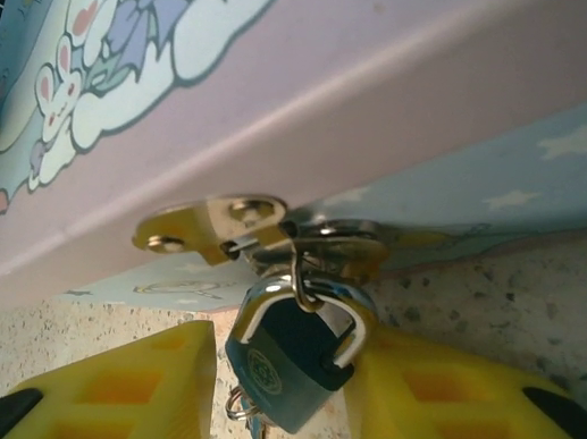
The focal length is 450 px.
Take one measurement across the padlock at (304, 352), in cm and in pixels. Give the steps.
Real span: about 2.4 cm
Endpoints: (235, 323), (352, 373)
Span in pixels = sqrt((352 - 235)^2 + (373 - 323)^2) = 127 px
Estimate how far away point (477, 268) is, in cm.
9.1
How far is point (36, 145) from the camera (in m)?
0.08
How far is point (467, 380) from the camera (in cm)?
6.8
